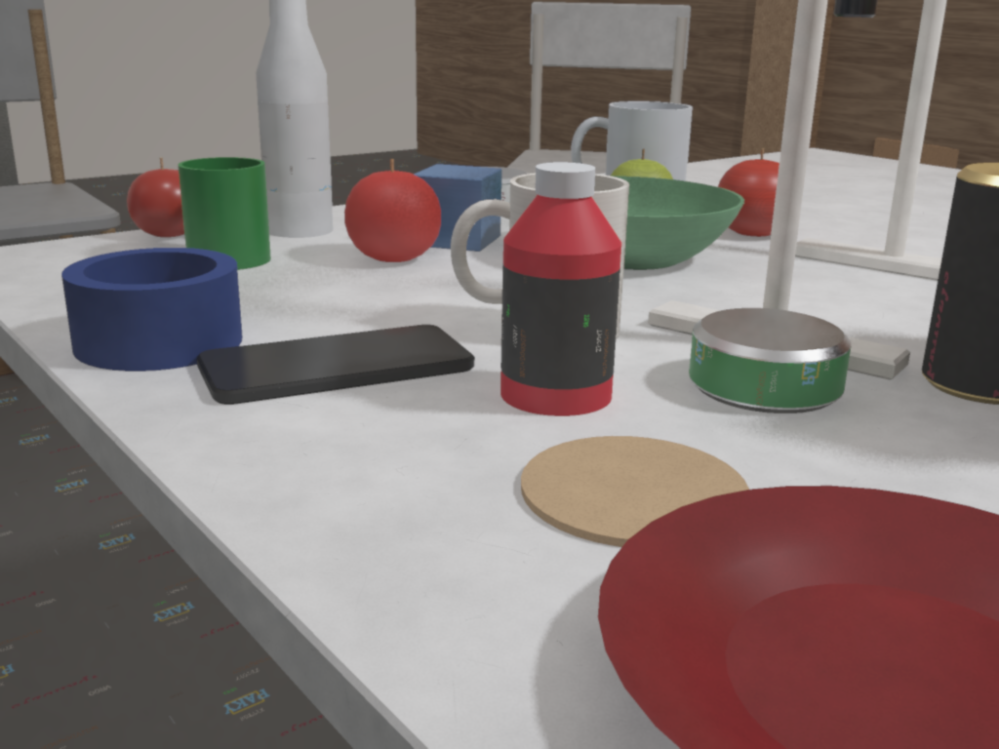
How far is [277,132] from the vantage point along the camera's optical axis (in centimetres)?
85.1

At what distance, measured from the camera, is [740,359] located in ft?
1.706

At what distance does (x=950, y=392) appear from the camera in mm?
554

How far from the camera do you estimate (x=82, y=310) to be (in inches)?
22.16

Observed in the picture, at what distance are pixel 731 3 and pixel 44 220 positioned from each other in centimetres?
276.0

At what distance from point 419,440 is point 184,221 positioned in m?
0.385

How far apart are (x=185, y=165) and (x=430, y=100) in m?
4.963

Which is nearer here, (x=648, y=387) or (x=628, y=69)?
(x=648, y=387)

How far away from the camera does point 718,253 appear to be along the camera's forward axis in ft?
2.818

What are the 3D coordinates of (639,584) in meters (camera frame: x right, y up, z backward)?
(0.047, -0.071, -0.337)

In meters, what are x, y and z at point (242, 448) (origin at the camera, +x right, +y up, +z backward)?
(-0.123, -0.035, -0.475)

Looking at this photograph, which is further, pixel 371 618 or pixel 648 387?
pixel 648 387

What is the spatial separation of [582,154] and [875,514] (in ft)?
8.024

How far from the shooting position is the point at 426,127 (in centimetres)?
563.9

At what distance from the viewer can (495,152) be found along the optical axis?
16.865 feet

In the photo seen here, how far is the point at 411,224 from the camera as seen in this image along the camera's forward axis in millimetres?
770

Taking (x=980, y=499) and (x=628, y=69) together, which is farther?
(x=628, y=69)
